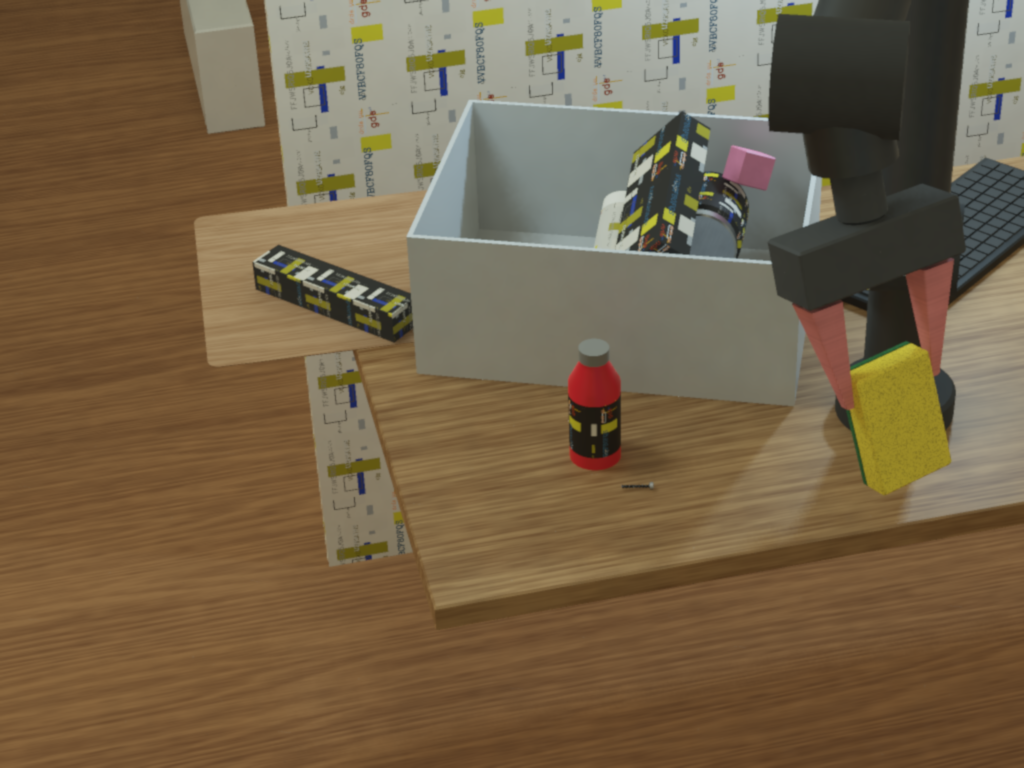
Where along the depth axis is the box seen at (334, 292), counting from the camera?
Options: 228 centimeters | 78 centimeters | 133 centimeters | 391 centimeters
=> 228 centimeters
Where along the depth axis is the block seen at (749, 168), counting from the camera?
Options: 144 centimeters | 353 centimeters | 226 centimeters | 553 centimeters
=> 226 centimeters
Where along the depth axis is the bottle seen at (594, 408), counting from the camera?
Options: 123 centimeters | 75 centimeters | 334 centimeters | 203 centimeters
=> 203 centimeters
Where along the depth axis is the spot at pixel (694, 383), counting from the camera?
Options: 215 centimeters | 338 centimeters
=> 215 centimeters
